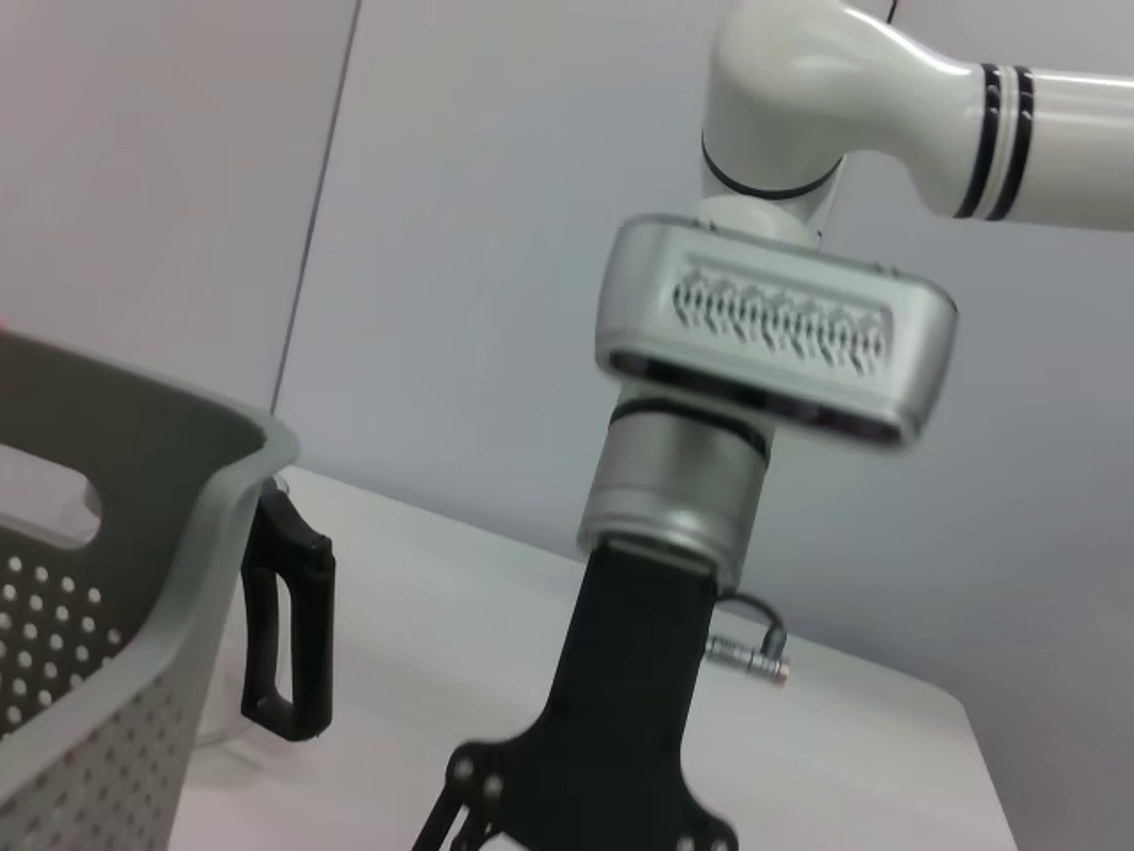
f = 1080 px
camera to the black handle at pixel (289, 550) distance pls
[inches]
approx. 18.5 inches

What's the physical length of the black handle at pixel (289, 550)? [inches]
approx. 4.3 inches

